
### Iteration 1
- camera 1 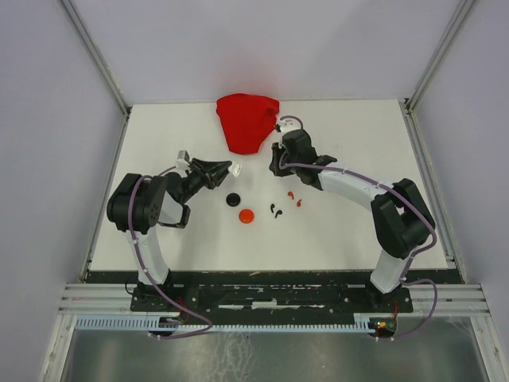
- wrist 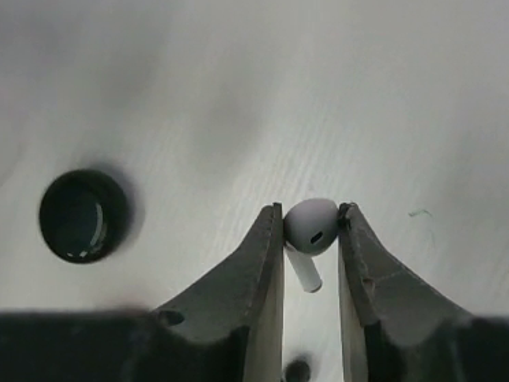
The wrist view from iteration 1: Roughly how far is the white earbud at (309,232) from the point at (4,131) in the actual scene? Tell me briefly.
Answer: approx 10 centimetres

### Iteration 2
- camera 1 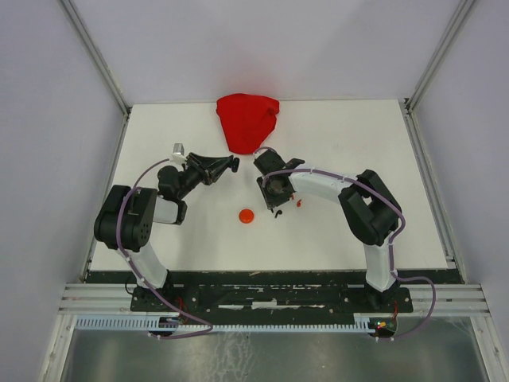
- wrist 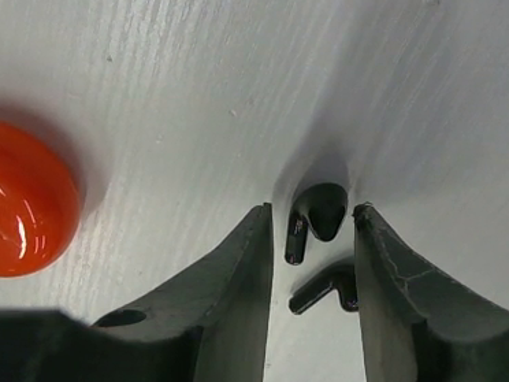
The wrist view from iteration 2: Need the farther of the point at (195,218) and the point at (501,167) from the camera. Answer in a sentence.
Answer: My answer is the point at (195,218).

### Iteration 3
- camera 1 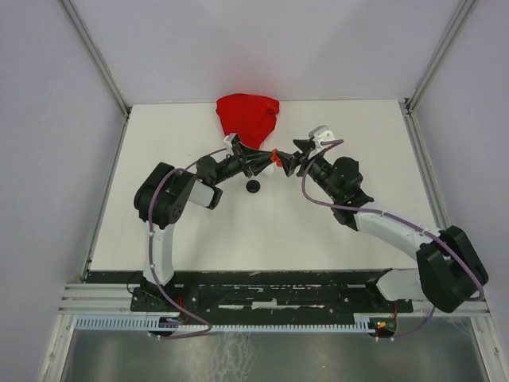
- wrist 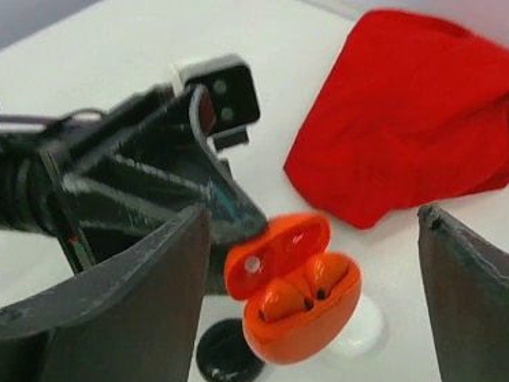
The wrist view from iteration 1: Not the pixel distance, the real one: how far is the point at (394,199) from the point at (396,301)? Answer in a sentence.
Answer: It comes to 17 centimetres.
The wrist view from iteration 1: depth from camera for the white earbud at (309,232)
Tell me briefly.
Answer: 14 centimetres.
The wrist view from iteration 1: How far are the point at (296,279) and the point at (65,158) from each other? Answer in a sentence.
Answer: That's roughly 14 centimetres.
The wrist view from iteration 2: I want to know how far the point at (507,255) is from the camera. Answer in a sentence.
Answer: I'd estimate 15 centimetres.
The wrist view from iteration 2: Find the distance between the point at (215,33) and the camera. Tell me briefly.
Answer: About 13 centimetres from the camera.
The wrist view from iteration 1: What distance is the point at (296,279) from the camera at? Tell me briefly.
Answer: Depth: 26 centimetres.
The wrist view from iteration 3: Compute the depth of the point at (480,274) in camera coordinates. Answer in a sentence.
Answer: The point at (480,274) sits about 9 centimetres away.
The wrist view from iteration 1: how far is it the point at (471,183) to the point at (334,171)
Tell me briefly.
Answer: About 6 centimetres apart.
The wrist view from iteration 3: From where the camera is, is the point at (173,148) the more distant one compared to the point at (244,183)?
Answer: No.
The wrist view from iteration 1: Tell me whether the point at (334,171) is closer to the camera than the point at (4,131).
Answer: No.
